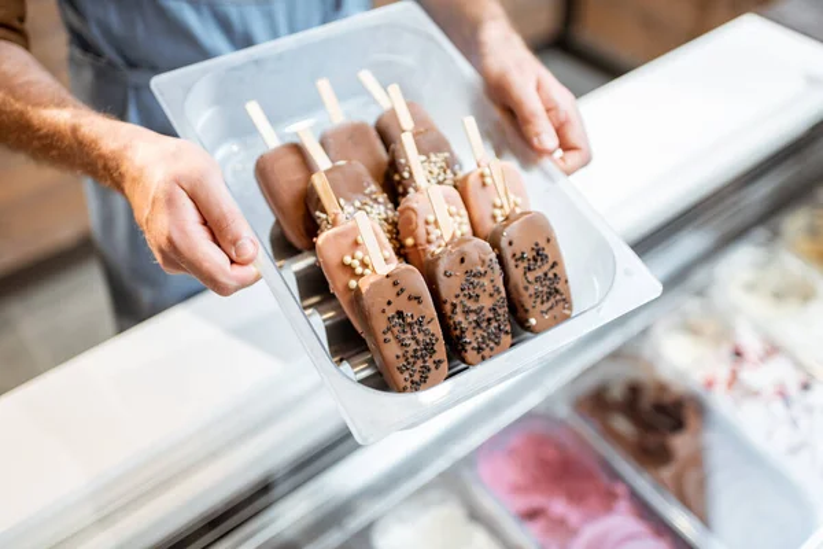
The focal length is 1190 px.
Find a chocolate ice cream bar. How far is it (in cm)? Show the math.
Pixel: (399, 323)
Edge pixels: (360, 214), (424, 389)
Size in pixels = √((424 - 360)² + (389 - 214)²) = 186 px
Real size ≈ 12.0 cm
Depth = focal length × real size / size in pixels = 1190 × 12.0 / 186 = 76.8 cm
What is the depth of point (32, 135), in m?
0.906
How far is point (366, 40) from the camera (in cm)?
98.1
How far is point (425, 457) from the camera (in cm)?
85.7
